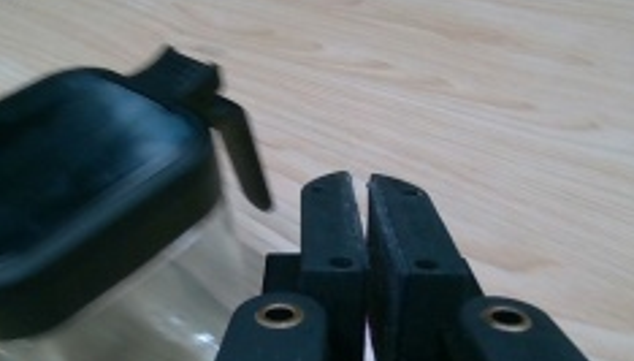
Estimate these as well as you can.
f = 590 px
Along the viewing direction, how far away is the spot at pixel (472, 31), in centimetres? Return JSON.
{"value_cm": 37.4}
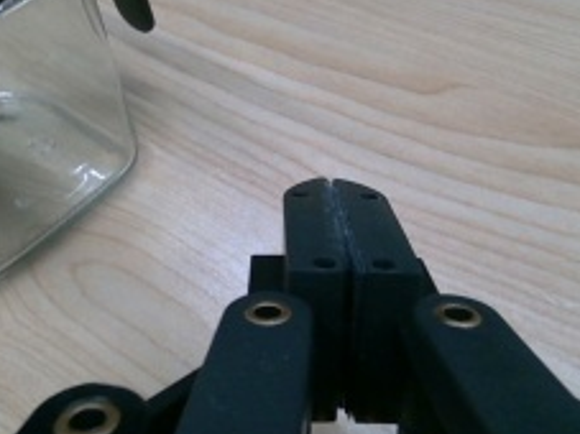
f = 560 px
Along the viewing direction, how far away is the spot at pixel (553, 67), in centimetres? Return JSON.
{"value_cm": 20.6}
